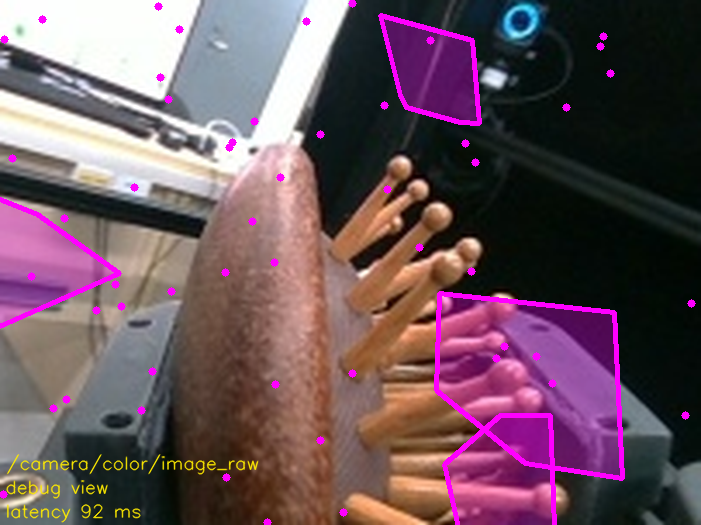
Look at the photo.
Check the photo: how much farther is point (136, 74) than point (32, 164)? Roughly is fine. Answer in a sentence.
The difference in camera distance, point (136, 74) minus point (32, 164), is 0.5m.
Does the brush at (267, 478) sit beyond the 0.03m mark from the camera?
Yes.
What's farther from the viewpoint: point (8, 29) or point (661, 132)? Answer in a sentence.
Of point (8, 29) and point (661, 132), the more remote from the camera is point (8, 29).
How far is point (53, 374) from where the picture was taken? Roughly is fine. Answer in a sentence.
Point (53, 374) has a depth from the camera of 1.8m.
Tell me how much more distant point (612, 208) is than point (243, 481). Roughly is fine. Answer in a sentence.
Compared with point (243, 481), point (612, 208) is farther from the lens by 1.2m.
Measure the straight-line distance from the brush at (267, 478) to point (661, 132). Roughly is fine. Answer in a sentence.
The direct distance between the brush at (267, 478) and point (661, 132) works out to 1.3m.
